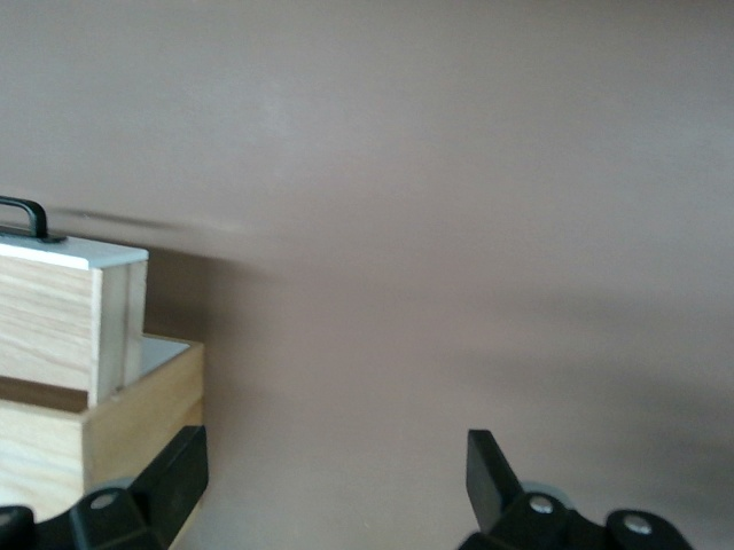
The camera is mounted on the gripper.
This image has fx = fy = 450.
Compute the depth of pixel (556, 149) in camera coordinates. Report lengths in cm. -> 46.5 cm.
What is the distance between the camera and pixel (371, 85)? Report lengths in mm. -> 480 mm.
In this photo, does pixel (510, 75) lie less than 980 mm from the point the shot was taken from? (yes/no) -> Yes.
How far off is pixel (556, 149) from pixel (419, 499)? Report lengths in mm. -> 453 mm.
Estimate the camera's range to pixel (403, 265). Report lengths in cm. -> 51.4 cm.
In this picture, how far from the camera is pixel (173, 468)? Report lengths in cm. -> 12.4 cm.
